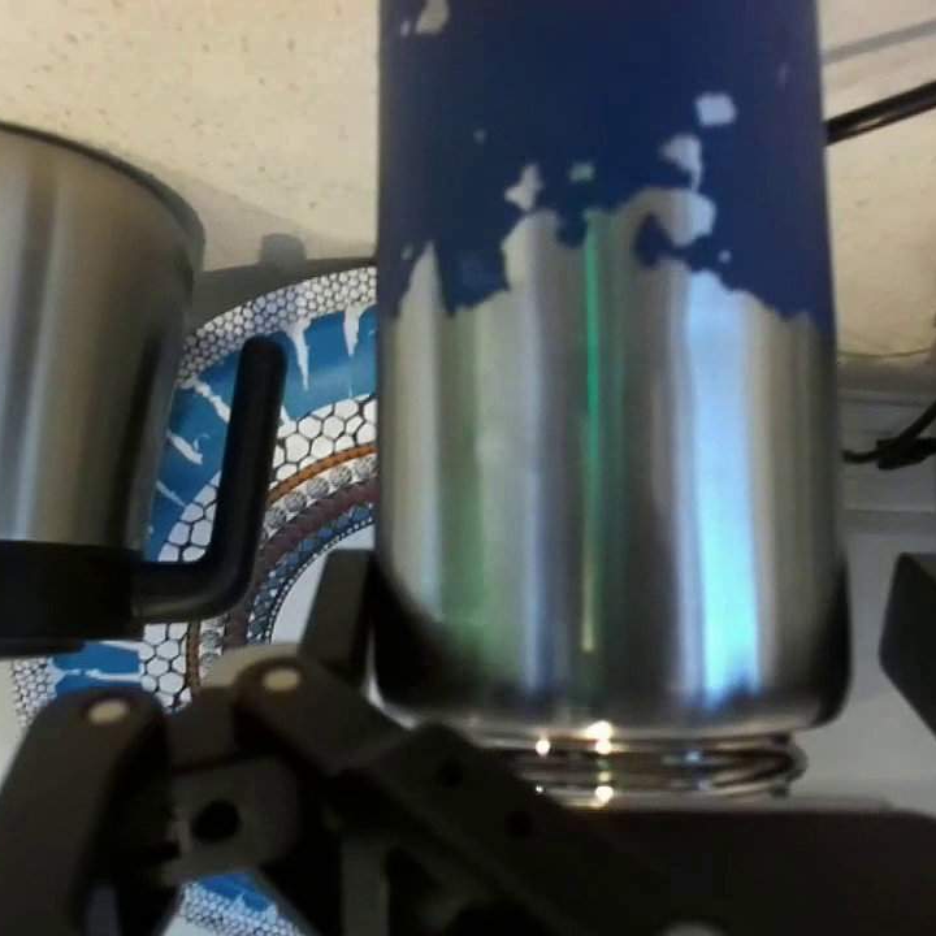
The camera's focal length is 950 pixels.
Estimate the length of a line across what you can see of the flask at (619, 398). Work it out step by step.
Real size ≈ 6.9 cm
Endpoints: (380, 398), (836, 398)
Apparent size = 836 - 380 = 456 px
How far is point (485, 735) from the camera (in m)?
0.132
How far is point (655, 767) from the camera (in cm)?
12.7
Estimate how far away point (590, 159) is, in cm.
13.2
